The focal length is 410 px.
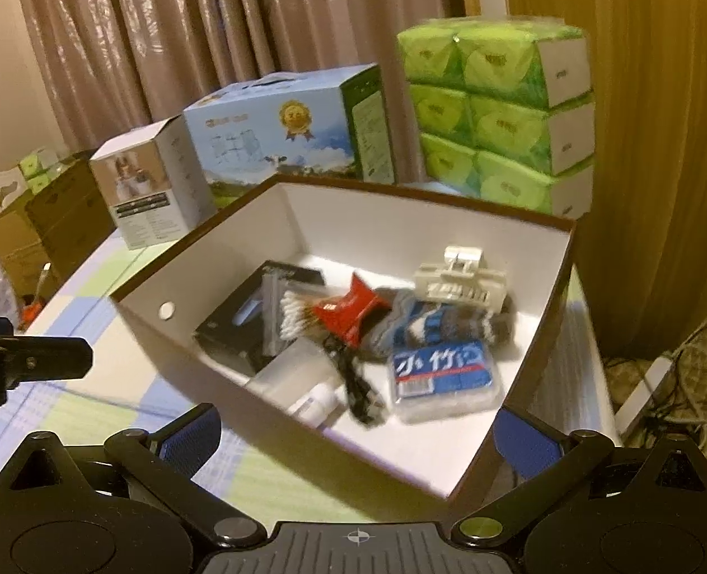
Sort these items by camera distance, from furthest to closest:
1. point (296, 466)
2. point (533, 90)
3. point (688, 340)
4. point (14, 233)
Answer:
1. point (14, 233)
2. point (688, 340)
3. point (533, 90)
4. point (296, 466)

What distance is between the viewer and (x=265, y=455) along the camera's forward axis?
1.068 ft

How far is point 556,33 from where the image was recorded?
13.19 inches

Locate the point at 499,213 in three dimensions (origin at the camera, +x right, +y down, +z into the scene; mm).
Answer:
(124, -64, 341)

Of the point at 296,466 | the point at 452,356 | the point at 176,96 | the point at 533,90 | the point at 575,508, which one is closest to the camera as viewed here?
the point at 575,508

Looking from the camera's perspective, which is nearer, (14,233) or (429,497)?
(429,497)

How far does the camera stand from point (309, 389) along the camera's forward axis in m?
0.362

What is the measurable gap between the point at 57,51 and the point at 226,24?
0.962 m

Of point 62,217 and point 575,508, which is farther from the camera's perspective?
point 62,217

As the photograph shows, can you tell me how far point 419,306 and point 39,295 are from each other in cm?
124.5

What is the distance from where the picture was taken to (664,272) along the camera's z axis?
646mm

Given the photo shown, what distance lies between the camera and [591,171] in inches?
17.94

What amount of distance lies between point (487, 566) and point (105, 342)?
22.10 inches

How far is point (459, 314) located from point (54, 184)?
1.351m

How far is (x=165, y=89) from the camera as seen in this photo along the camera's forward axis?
1381 mm

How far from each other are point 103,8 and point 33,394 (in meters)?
1.545

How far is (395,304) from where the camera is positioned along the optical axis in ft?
1.325

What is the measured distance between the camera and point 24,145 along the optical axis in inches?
57.18

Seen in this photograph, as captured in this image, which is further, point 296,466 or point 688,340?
point 688,340

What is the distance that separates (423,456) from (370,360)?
0.106 m

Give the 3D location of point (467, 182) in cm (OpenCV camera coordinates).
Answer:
(16.3, -15.1, 57.6)

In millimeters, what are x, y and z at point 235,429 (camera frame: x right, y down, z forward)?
(-99, 119, 329)

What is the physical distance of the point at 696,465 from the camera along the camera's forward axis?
2.30 inches
